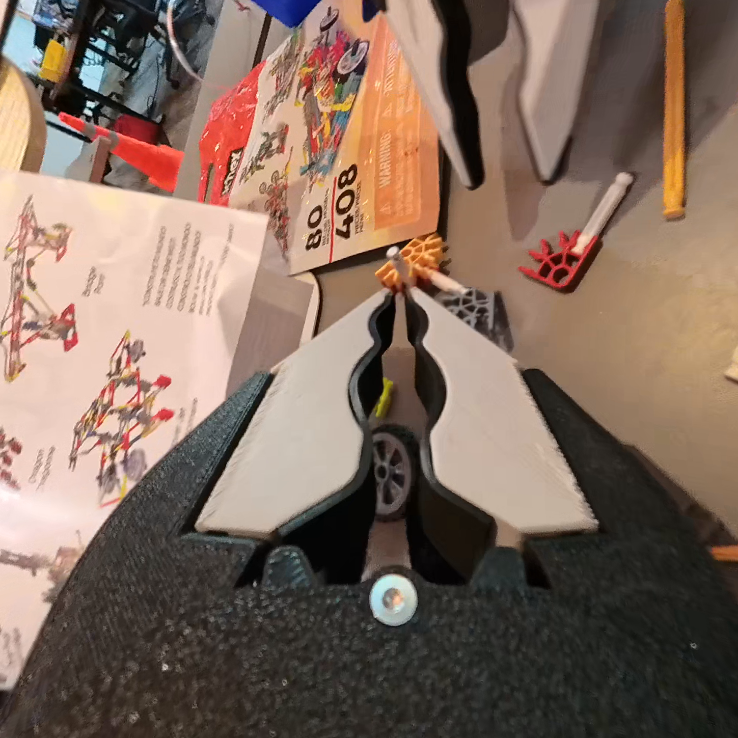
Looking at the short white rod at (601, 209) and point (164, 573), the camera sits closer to point (164, 573).
